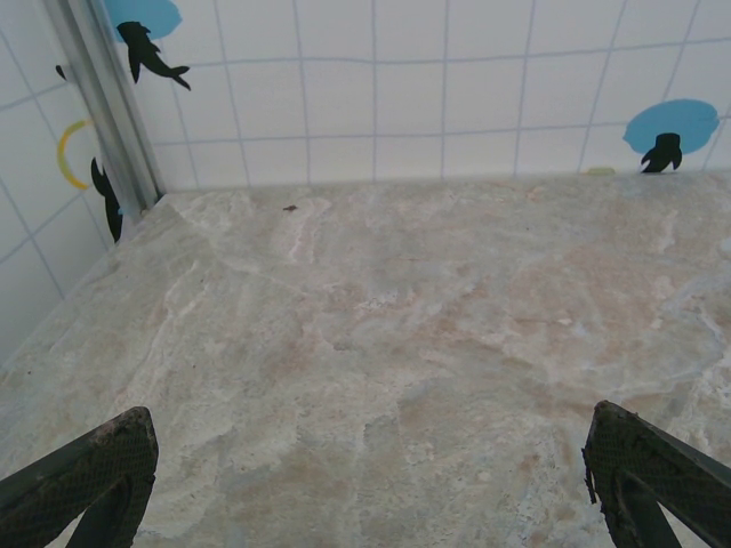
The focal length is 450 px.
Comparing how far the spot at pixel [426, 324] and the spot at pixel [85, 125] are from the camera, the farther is the spot at pixel [85, 125].
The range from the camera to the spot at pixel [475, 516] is 19 cm.
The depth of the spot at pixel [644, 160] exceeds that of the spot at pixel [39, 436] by 24 cm.
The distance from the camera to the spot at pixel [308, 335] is 29 cm.
